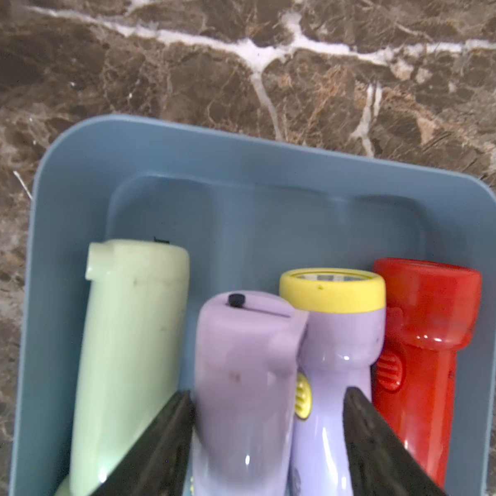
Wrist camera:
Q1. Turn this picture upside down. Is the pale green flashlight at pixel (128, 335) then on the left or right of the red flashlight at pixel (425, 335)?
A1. right

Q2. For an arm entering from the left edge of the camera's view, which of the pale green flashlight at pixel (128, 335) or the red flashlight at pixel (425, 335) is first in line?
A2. the pale green flashlight

